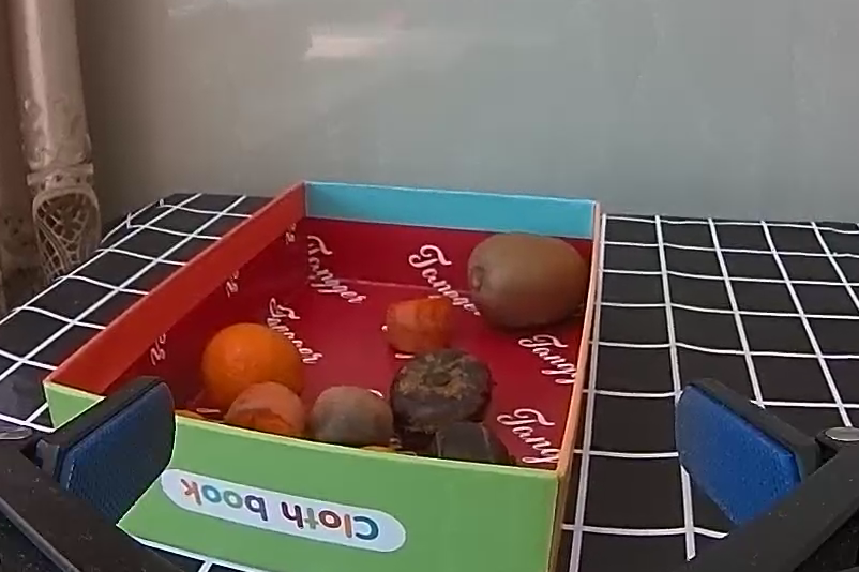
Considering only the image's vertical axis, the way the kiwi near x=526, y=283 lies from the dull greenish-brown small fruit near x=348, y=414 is up.
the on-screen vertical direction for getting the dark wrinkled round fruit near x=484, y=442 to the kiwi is up
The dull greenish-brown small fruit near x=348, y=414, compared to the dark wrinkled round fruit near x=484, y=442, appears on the left side in the image.
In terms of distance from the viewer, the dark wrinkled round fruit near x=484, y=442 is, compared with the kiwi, closer.
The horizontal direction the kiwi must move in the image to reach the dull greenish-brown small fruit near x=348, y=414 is left.
